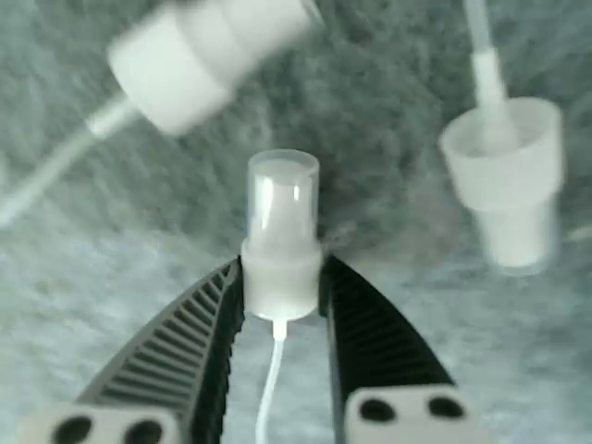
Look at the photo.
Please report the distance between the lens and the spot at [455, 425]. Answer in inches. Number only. 2.8
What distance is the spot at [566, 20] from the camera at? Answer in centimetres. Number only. 10.4
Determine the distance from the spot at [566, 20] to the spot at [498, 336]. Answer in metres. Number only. 0.100
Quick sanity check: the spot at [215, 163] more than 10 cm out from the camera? yes
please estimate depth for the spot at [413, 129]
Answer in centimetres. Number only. 11.7
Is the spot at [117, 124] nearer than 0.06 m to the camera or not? no
